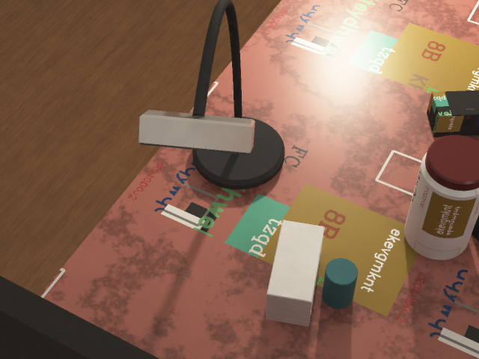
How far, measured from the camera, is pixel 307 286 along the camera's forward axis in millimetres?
858

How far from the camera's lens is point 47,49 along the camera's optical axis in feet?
8.371

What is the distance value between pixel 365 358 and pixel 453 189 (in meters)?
0.203

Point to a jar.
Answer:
(444, 198)

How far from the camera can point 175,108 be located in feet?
7.824

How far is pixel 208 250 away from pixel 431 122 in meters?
0.355

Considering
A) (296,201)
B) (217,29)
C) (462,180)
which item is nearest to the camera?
(217,29)

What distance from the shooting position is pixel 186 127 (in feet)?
2.088

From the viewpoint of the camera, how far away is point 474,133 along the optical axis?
1063mm

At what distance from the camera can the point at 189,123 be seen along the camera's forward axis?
0.635 metres

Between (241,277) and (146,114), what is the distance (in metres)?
0.340

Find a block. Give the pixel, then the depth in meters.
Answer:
(294, 273), 0.868 meters

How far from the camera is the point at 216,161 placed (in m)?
1.017

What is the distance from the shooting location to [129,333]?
883 mm

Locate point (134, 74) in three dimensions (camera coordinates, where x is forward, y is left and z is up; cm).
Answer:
(247.8, 32.4, 32.4)

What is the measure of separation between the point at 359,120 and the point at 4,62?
67.39 inches

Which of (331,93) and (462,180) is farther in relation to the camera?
(331,93)

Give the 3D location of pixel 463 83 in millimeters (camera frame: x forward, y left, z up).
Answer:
(1131, -315, 135)

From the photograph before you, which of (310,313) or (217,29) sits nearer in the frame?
(217,29)
